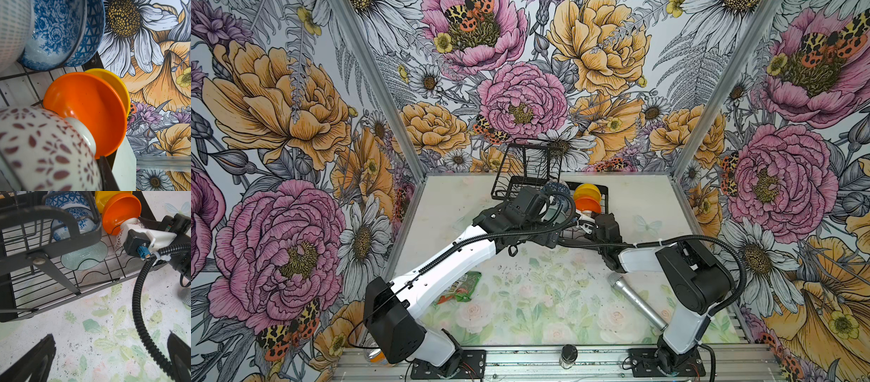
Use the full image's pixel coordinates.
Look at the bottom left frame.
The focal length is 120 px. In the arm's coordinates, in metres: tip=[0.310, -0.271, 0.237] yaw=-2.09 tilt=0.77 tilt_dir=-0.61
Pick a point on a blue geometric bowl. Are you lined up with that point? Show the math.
Blue geometric bowl: pixel (67, 200)
Where the gripper would land if it went straight down: (103, 322)
Offset right in the image ≈ -0.083 m
Offset up in the image ≈ 0.240 m
Image right, in the arm's axes = (cos(yaw), sin(yaw)) = (cos(-2.09), sin(-2.09)) = (-0.496, -0.868)
Image up, in the arm's axes = (-sin(yaw), cos(yaw)) = (0.868, -0.496)
Move = offset right × image right + offset up × image up = -0.083 × (-0.496, -0.868) + 0.240 × (0.868, -0.496) = (0.249, -0.047) m
New position = tip + move = (0.310, -0.271) + (0.249, -0.047) = (0.559, -0.318) m
Distance to move = √(0.249² + (-0.047)²) = 0.253 m
Lined up (within 0.02 m)? 0.253 ≥ 0.02, so no
